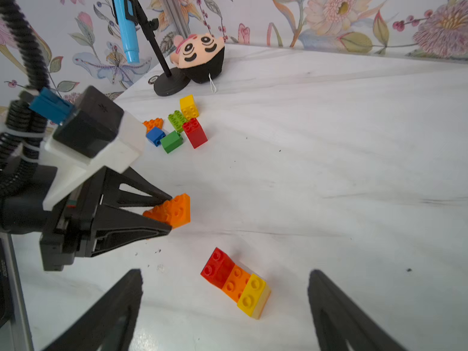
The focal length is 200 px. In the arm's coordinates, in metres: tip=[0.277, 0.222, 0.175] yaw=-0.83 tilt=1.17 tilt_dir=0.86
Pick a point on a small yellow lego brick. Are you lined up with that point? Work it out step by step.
Small yellow lego brick: pixel (255, 294)
Where the gripper would land if lowered straight down: (267, 322)
Offset right in the picture ≈ -0.003 m
Offset up in the picture ≈ 0.016 m
Picture right, in the arm's axes = (cos(yaw), sin(yaw)) = (cos(-0.83), sin(-0.83)) = (0.675, -0.738)
Picture up, in the arm's axes = (-sin(yaw), cos(yaw)) = (0.738, 0.675)
Move = offset right · picture right + offset up · picture up = -0.003 · (0.675, -0.738) + 0.016 · (0.738, 0.675) = (0.010, 0.013) m
Target = tip + move = (0.277, 0.222) + (0.010, 0.013) = (0.287, 0.235) m
Distance to move = √(0.010² + 0.013²) = 0.016 m
Lined up (within 0.02 m)? 0.016 < 0.02, so yes
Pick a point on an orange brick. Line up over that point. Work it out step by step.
Orange brick: pixel (237, 279)
Where the gripper would land if lowered straight down: (267, 322)
Offset right in the picture ≈ -0.021 m
Offset up in the picture ≈ 0.030 m
Picture right, in the arm's axes = (cos(yaw), sin(yaw)) = (cos(-0.83), sin(-0.83)) = (0.675, -0.738)
Picture up, in the arm's axes = (-sin(yaw), cos(yaw)) = (0.738, 0.675)
Move = offset right · picture right + offset up · picture up = -0.021 · (0.675, -0.738) + 0.030 · (0.738, 0.675) = (0.008, 0.036) m
Target = tip + move = (0.277, 0.222) + (0.008, 0.036) = (0.285, 0.258) m
Distance to move = √(0.008² + 0.036²) = 0.037 m
Lined up before the move (within 0.02 m)? 0.037 ≥ 0.02, so no
